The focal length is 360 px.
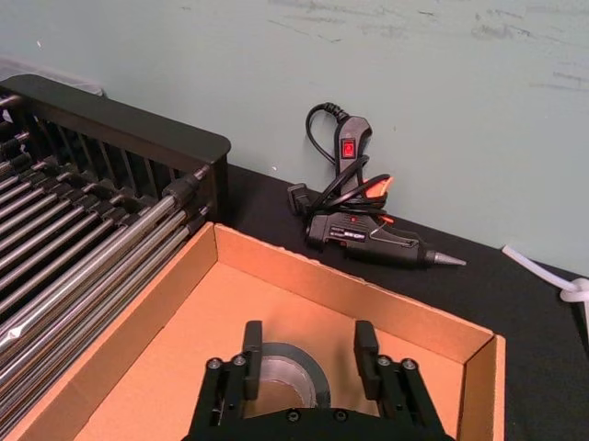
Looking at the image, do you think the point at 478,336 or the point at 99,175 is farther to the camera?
the point at 99,175

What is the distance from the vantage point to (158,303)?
22.4 cm

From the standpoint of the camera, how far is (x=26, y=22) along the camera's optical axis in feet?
1.261

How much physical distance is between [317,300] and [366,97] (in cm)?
15.7

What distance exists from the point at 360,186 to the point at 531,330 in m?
0.159

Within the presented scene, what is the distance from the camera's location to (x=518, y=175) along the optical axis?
26.2cm

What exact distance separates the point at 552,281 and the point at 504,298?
44 millimetres

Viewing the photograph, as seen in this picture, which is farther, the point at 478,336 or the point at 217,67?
the point at 217,67

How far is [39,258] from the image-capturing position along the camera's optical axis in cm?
25.9

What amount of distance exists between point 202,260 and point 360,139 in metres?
0.147

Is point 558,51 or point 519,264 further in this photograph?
point 519,264

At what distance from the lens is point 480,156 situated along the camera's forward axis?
0.870 feet

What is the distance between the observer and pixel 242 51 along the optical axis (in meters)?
0.296

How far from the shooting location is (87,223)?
0.288 m

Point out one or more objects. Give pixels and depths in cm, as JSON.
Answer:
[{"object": "glue gun", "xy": [382, 243], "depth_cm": 27.7}]

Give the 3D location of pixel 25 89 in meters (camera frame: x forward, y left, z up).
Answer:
(0.287, 0.217, 0.109)

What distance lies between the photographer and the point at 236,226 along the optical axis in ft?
1.040

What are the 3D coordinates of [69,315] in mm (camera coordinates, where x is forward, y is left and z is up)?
(173, 110, -43)
